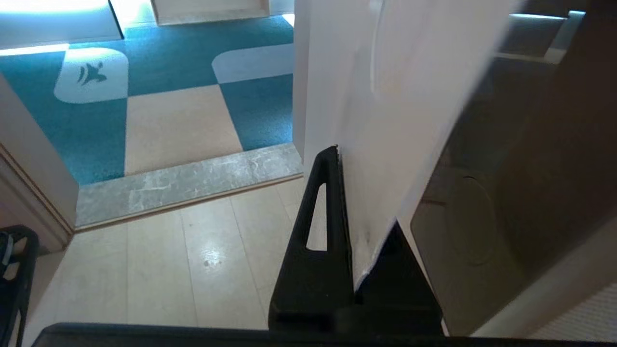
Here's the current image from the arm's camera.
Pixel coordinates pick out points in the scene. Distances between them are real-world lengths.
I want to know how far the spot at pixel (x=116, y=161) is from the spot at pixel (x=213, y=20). around 171 centimeters
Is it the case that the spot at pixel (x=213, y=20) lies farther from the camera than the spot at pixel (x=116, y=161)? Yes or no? yes
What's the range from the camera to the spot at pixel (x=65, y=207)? around 112 centimeters
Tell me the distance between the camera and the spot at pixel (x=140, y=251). around 110 centimeters
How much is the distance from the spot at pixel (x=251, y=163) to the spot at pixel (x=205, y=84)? around 77 centimeters
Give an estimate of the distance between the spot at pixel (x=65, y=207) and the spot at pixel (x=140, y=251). around 32 centimeters
